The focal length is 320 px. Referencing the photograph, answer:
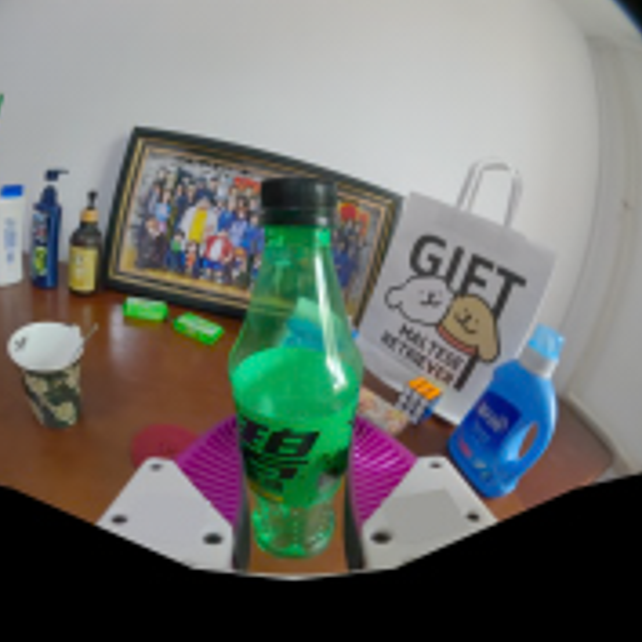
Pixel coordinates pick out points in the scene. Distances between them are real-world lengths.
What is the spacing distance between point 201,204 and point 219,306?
0.215 meters

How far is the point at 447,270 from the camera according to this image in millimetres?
518

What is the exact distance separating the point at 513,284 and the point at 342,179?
40.1 centimetres

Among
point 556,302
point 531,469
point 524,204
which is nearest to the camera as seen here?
point 531,469

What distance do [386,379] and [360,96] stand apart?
25.46 inches

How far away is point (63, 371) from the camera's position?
8.87 inches

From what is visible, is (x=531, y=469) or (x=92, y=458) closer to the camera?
(x=92, y=458)

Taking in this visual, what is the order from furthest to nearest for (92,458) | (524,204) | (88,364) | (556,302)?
1. (556,302)
2. (524,204)
3. (88,364)
4. (92,458)

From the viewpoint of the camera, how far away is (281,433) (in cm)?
10.3

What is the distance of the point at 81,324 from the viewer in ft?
1.397

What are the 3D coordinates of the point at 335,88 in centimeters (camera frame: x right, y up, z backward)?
(4.6, 53.7, -59.6)

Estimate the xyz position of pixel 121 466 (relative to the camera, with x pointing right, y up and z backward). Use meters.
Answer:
(-0.199, -0.156, -0.253)

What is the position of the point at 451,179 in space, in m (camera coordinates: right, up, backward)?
(0.370, 0.379, -0.762)

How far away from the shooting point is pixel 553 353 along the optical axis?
339mm

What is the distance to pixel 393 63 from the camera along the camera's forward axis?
23.27 inches

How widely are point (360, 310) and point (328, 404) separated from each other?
638 mm

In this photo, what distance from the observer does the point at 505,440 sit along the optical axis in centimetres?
36.1

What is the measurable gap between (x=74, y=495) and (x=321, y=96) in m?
0.832

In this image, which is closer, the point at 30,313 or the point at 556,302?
the point at 30,313

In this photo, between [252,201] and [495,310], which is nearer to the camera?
[495,310]

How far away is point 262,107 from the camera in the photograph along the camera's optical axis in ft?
1.901

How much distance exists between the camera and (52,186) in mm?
395

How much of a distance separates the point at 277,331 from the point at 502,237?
0.485 metres
